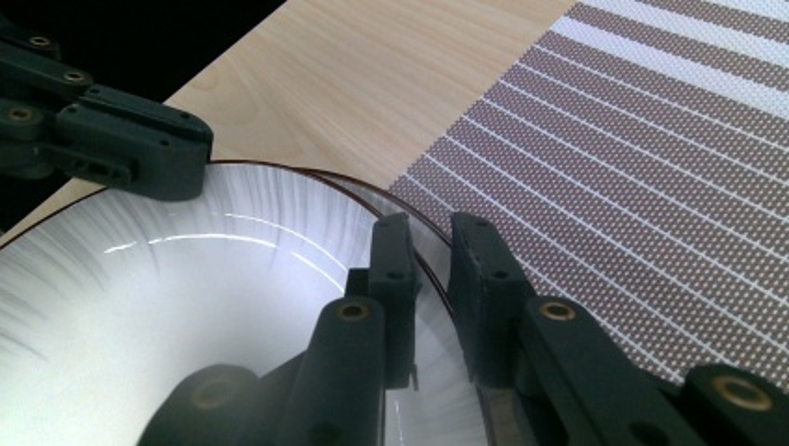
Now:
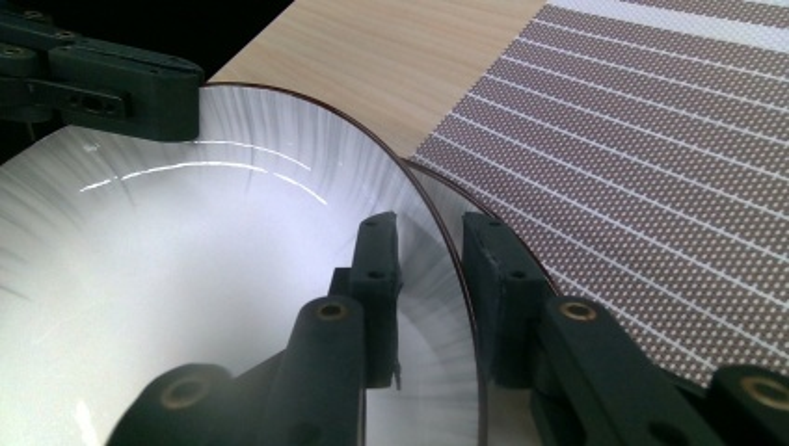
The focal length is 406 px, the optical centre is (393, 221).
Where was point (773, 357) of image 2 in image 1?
hidden
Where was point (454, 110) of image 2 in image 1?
[448, 132]
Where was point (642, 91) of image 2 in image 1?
[631, 136]
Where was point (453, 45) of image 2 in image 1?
[453, 62]
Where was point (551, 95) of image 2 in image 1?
[544, 128]
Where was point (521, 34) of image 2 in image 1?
[522, 59]
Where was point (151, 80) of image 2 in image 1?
moved
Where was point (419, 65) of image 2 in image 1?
[418, 80]
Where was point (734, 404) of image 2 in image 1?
on the gripper
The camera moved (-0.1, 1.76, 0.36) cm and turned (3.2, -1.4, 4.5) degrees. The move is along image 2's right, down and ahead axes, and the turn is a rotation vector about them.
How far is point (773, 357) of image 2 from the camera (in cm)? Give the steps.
In image 1: hidden, so can't triangulate
Depth by eye ≈ 10.5 cm
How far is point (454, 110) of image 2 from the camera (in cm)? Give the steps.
In image 1: (448, 132)
Lens distortion: small
With the camera's turn undone = (448, 132) rotated by (-3.2, 1.4, -4.5) degrees = (451, 151)
Disparity in y = 151 − 110 = 41 px
Pixels from centre = 151 − 221 = -70 px
Depth = (focal length × move down − pixels from centre × move ahead) ÷ disparity = (406 × 1.76 − (-70) × 0.36) ÷ 41 = (714.56 − (-25.2)) ÷ 41 = 739.76 ÷ 41 = 18.0 cm
